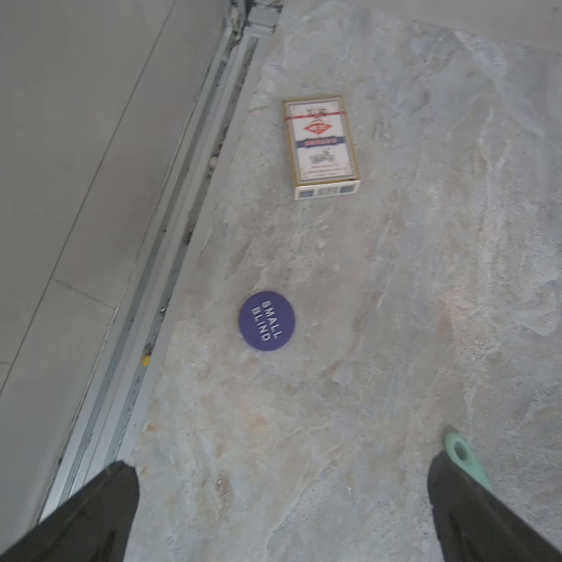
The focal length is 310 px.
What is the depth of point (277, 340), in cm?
25.7
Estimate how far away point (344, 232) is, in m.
0.285
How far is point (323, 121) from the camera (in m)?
0.293
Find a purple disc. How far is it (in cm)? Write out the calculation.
Pixel: (267, 313)
Endpoints: (239, 321), (294, 321)
Size in the image = 294 - 239 = 55 px
Real size ≈ 4.6 cm
Depth = focal length · real size / size in the image = 310 · 4.6 / 55 = 25.9 cm
